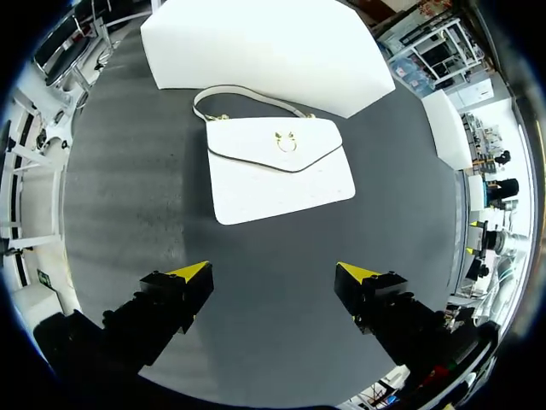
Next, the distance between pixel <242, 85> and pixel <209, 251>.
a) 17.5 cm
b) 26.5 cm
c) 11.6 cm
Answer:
b
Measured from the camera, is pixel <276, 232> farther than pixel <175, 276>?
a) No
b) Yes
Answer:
b
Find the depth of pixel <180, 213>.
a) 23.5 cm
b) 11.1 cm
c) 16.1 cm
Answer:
a
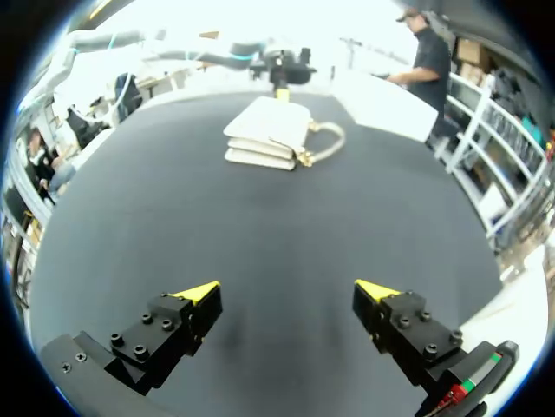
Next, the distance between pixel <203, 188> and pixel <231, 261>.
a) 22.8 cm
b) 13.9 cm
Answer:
b
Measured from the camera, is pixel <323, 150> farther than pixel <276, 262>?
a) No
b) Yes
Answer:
b
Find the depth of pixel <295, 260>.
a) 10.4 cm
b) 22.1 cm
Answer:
b
